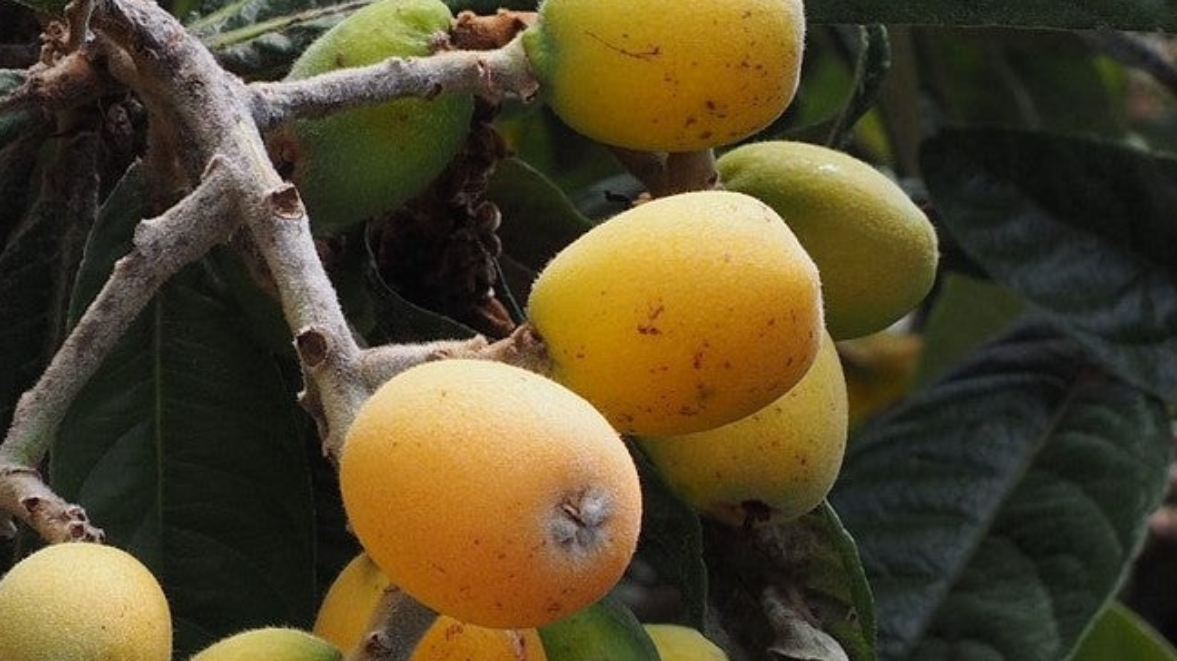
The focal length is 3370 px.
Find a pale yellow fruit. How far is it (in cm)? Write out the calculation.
Position in the image: (489, 494)
Endpoints: (353, 427), (627, 556)
Size in the image = √((627 - 353)² + (556 - 427)²) = 303 px
Actual size ≈ 3.6 cm
Depth = focal length · actual size / size in the image = 3370 · 3.6 / 303 = 40.0 cm
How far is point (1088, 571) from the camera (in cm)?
63.7
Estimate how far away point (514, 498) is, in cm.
39.1
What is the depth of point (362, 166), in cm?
47.4
